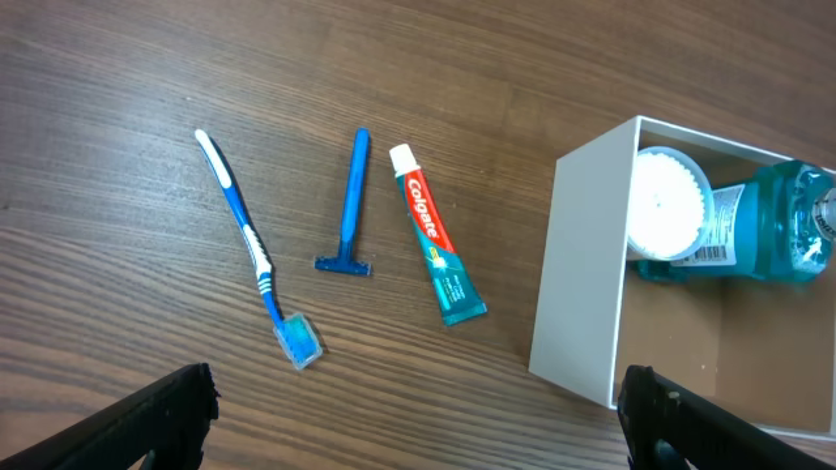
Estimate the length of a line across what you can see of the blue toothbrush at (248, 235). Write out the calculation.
Physical size ≈ 19.0 cm
Edges: (196, 131), (311, 362)
Apparent size = √((311 − 196)² + (362 − 131)²) = 258 px
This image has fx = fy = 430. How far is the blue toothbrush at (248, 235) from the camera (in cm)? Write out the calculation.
Depth = focal length × physical size ÷ apparent size = 430 × 19.0 ÷ 258 = 31.7 cm
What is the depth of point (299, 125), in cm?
33.2
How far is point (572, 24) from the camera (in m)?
0.391
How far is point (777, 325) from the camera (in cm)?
33.4
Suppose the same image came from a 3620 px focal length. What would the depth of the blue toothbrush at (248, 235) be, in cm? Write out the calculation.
Depth = focal length × physical size ÷ apparent size = 3620 × 19.0 ÷ 258 = 266.6 cm
